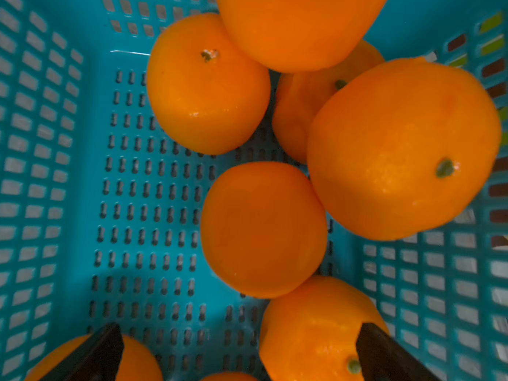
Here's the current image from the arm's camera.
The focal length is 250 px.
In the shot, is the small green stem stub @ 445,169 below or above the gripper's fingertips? above
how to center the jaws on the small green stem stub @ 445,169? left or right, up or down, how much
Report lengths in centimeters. 7.8 right / 5.5 up
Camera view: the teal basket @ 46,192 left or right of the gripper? left
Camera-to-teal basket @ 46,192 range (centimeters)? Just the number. 14.0
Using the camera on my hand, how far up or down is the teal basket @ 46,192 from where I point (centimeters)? 2.8 up
